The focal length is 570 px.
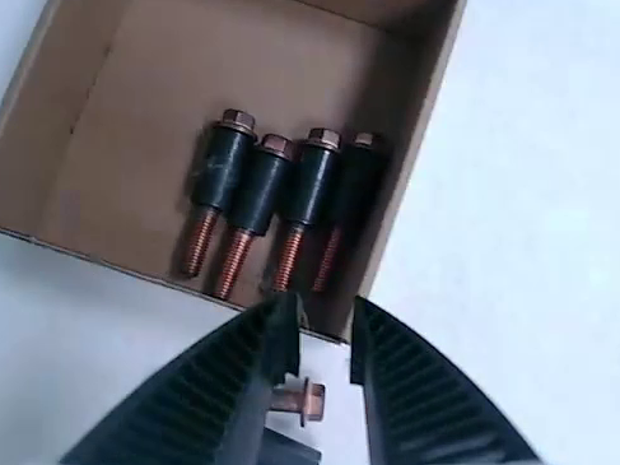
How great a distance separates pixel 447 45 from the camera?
22.6cm

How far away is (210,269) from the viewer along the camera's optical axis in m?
0.260

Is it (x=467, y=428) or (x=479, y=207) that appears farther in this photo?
(x=479, y=207)

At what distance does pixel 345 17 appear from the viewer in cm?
28.2

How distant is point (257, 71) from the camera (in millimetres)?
276

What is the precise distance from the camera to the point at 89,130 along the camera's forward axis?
269 mm

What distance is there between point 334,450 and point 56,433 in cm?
11.7

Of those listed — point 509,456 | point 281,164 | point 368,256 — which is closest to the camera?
point 509,456

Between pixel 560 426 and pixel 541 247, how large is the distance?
3.19 inches

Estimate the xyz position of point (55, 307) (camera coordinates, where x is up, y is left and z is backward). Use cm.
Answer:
(-3.3, 11.0, -25.6)

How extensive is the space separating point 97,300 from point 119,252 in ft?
0.073

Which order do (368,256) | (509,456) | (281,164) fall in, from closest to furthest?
1. (509,456)
2. (368,256)
3. (281,164)

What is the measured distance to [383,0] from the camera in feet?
0.858

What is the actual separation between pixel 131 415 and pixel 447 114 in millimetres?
224

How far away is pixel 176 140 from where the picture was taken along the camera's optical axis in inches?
10.59

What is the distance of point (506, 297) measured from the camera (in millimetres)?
264

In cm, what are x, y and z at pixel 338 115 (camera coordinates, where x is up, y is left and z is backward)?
(5.6, -1.3, -27.3)

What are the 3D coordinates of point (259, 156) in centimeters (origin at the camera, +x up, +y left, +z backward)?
(3.3, 2.2, -25.2)

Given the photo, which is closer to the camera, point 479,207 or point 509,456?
point 509,456

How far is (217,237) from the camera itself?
26.2cm

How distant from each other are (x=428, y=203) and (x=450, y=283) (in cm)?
3.9
